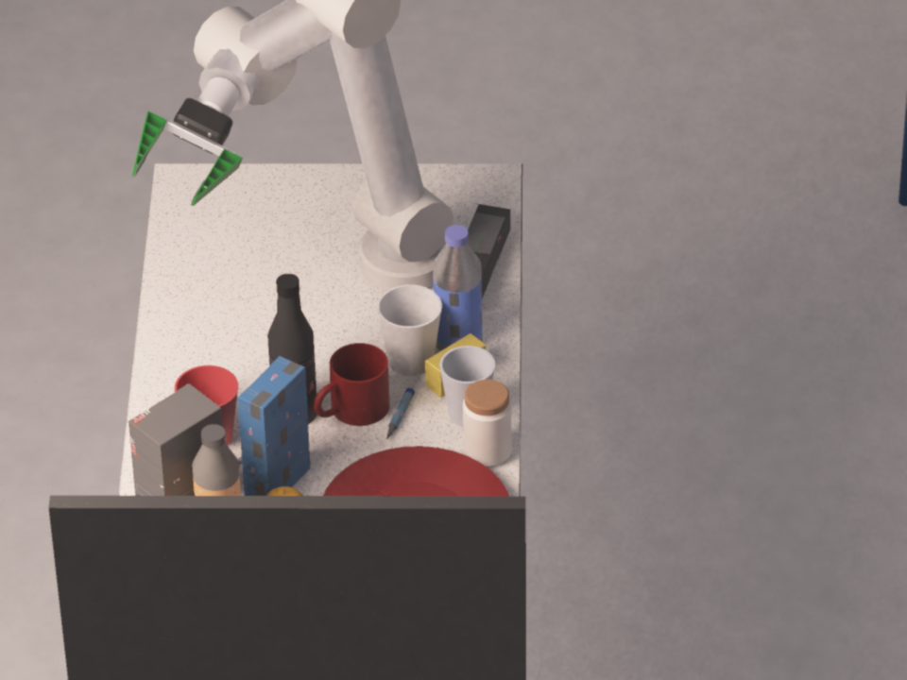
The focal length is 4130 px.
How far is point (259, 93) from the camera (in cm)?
539.6
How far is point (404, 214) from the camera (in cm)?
552.8
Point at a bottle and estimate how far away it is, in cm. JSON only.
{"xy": [457, 289], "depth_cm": 543.1}
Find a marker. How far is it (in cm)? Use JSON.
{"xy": [401, 411], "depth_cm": 541.7}
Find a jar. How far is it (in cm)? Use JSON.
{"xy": [487, 422], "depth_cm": 529.5}
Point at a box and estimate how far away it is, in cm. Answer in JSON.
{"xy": [274, 429], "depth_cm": 522.7}
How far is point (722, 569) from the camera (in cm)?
634.4
